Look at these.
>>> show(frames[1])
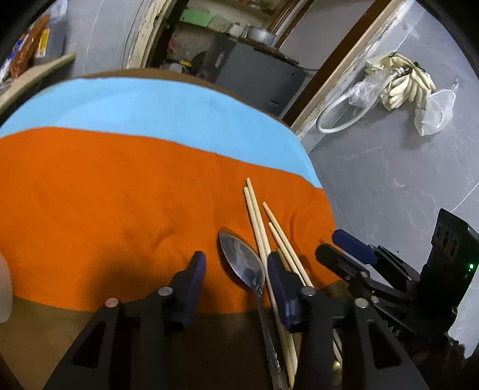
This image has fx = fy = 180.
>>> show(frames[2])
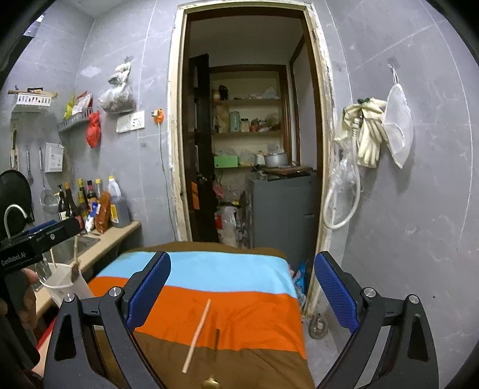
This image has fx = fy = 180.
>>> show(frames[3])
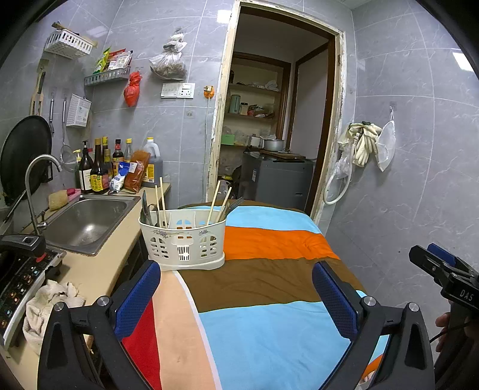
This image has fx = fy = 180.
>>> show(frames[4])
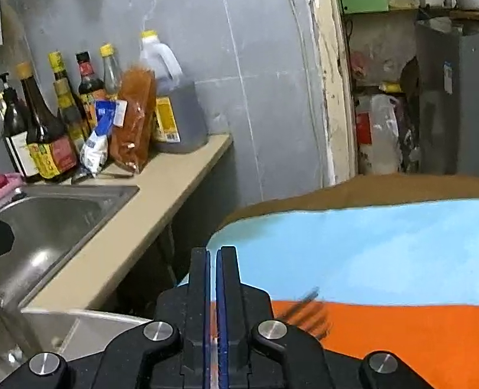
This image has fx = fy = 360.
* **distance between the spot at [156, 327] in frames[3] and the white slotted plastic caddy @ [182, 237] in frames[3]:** 18.4 centimetres
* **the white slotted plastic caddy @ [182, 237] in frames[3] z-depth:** 35.5 centimetres
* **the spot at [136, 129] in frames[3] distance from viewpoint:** 81.1 centimetres
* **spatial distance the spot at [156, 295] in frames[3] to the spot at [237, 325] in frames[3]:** 17.0 centimetres
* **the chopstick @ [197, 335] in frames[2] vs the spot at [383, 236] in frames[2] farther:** The spot at [383, 236] in frames[2]
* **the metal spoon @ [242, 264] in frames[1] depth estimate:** 13.0 centimetres
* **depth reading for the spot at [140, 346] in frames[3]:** 19.8 centimetres
